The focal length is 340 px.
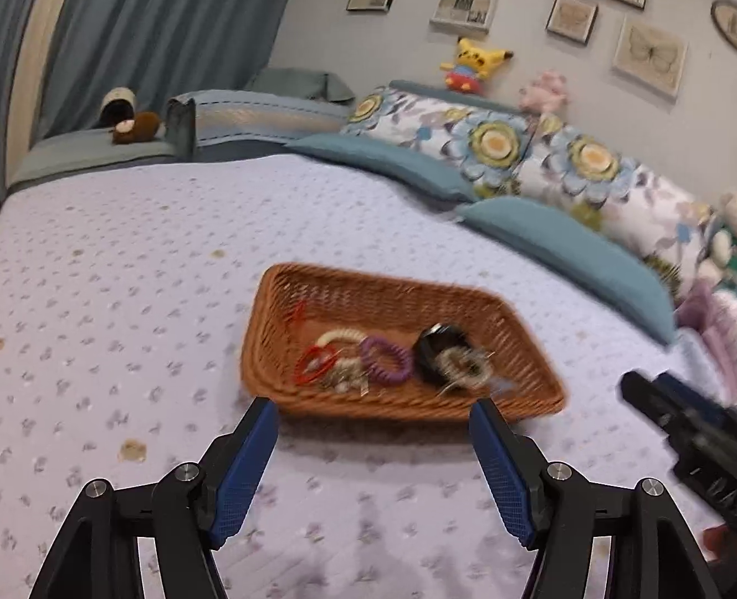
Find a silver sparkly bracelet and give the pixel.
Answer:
[461,366]

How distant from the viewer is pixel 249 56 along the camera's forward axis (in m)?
1.828

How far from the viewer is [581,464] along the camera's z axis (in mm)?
269

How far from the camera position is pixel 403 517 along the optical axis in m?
0.208

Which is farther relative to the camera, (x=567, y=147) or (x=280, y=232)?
(x=567, y=147)

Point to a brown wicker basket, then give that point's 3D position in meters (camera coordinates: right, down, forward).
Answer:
(383, 288), at (0.017, -0.012, 0.382)

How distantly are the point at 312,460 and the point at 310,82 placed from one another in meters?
1.914

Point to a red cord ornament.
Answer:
(314, 360)

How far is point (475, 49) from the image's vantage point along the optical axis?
1073 mm

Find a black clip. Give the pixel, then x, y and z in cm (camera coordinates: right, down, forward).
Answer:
(435, 347), at (6.5, 4.6, 32.7)

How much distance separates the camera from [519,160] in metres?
0.963

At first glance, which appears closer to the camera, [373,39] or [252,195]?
[252,195]

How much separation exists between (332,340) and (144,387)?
0.185m

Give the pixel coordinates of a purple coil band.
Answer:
(386,357)

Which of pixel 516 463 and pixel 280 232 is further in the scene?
pixel 280 232

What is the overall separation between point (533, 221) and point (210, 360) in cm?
76.7

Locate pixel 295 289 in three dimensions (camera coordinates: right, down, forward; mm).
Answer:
(-79, -11, 363)

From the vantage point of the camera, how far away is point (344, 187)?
0.854 metres

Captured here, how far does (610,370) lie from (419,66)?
1500 millimetres

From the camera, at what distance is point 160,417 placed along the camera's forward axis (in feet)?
0.715

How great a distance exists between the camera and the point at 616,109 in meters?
0.866

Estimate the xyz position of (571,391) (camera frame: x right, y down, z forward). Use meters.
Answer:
(0.263, 0.118, 0.377)

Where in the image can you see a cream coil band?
(339, 333)
